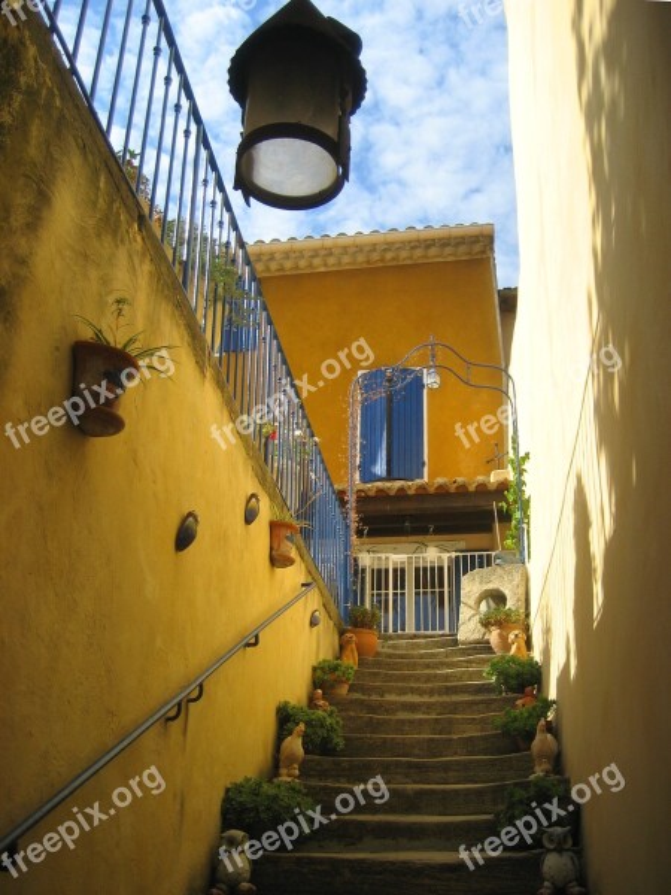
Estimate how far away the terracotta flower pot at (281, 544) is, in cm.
683.6
